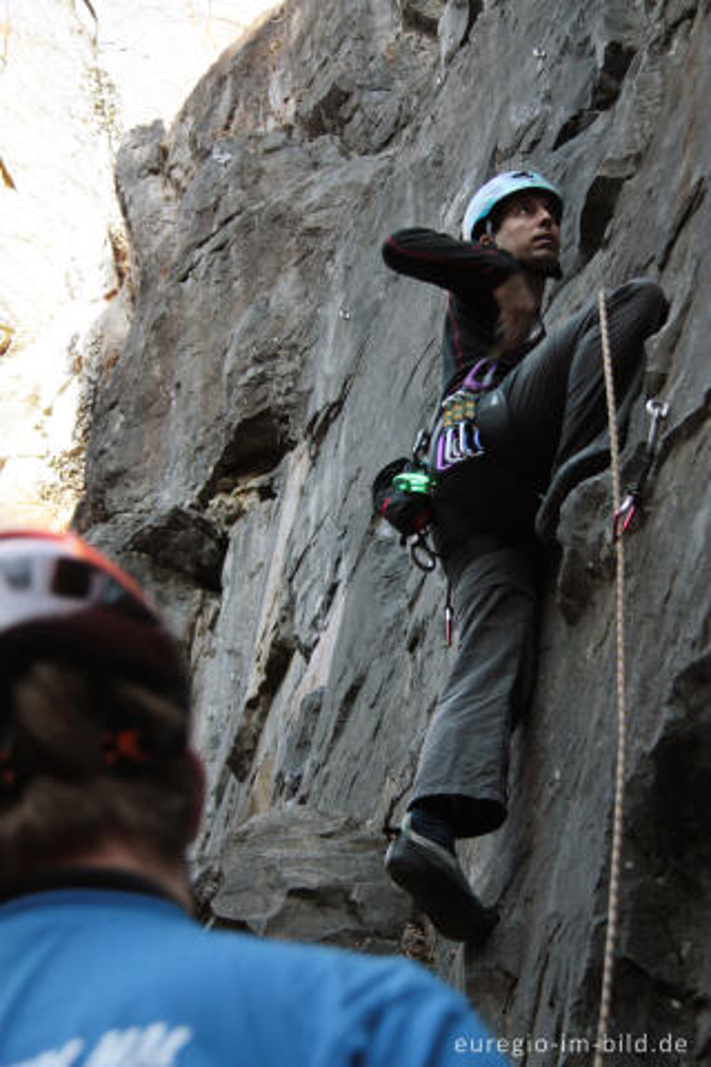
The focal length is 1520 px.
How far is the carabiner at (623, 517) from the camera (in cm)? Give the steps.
Edges: (635, 496), (613, 537)
True size: about 13.4 cm
Size in pixels = sqrt((635 - 613)^2 + (537 - 496)^2) = 47 px
Depth = focal length * true size / size in pixels = 1520 * 13.4 / 47 = 433.4 cm
